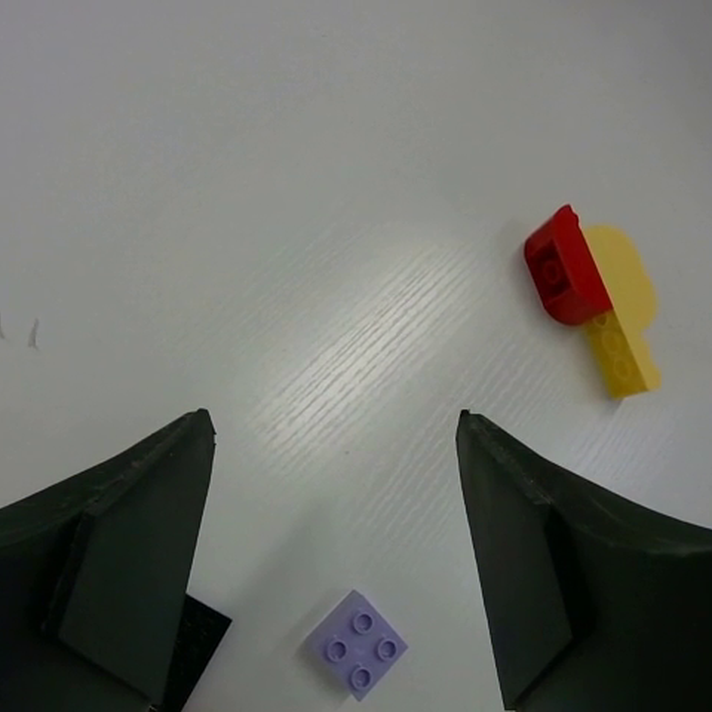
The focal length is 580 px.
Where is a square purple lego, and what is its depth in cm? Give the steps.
Position in the image: (355, 644)
Endpoints: (330, 672), (381, 618)
Apparent span = sqrt((381 - 330)^2 + (672 - 618)^2) = 74 px
True span ≈ 3.1 cm
Depth = focal length * true span / apparent span = 580 * 3.1 / 74 = 24.3 cm
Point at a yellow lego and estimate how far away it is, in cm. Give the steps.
Position in the image: (614, 333)
Endpoints: (614, 229), (624, 396)
Apparent span = sqrt((624 - 614)^2 + (396 - 229)^2) = 167 px
True span ≈ 9.4 cm
Depth = focal length * true span / apparent span = 580 * 9.4 / 167 = 32.6 cm
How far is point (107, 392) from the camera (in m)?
0.274
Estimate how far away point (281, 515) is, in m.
0.278
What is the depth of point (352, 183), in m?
0.328
